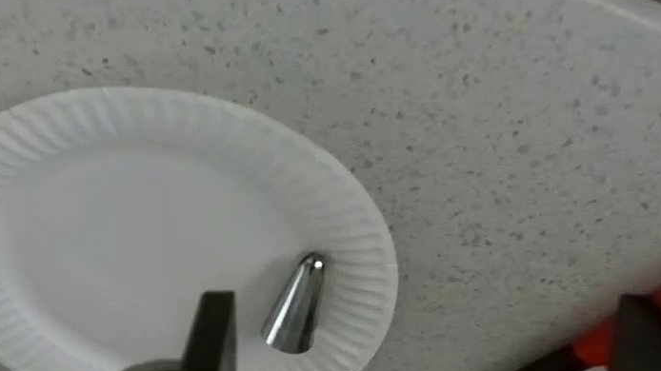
Query: How far away from the viewer does the spot at (x=145, y=181) sit?
A. 30.7 cm
B. 115.7 cm
C. 59.6 cm
D. 15.8 cm
Result: A
Query: What distance separates the white plate located at (x=132, y=220) from the camera?
A. 68.9 cm
B. 32.1 cm
Result: B
Query: Check which of the spot at (x=123, y=96) and the spot at (x=180, y=192) is farther from the camera.
A. the spot at (x=180, y=192)
B. the spot at (x=123, y=96)
Result: A
Query: Along the viewing direction, how far away is the spot at (x=120, y=331)?
A. 36.7 cm
B. 25.5 cm
Result: A
Query: How far away from the viewer does the spot at (x=495, y=179) sit?
A. 44.0 cm
B. 21.7 cm
C. 30.9 cm
D. 15.2 cm
Result: C
Query: Tell me the distance from the viewpoint to the spot at (x=210, y=71).
A. 28.0 cm
B. 16.7 cm
Result: A
Query: What is the true 3D distance from the white plate located at (x=132, y=220) to the spot at (x=123, y=96)?
A. 1.7 cm
B. 3.5 cm
C. 7.5 cm
D. 15.9 cm
Result: C
Query: Estimate the camera's range to the spot at (x=244, y=359).
A. 24.5 cm
B. 86.8 cm
C. 57.0 cm
D. 37.4 cm
Result: D
